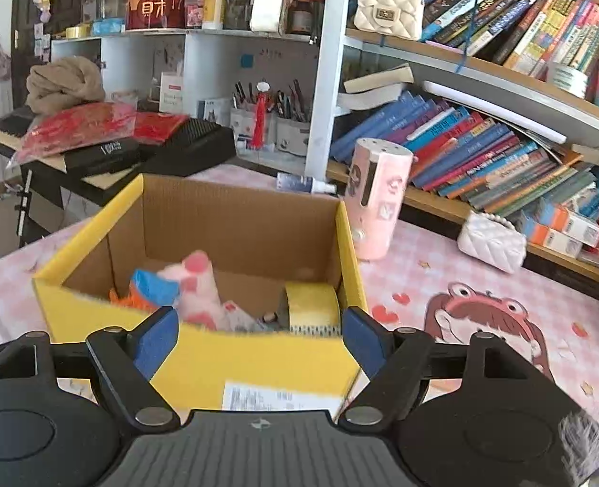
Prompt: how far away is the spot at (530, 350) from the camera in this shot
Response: around 38.7 cm

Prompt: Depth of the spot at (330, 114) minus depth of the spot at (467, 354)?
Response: around 56.2 cm

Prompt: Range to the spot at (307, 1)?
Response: around 64.8 cm

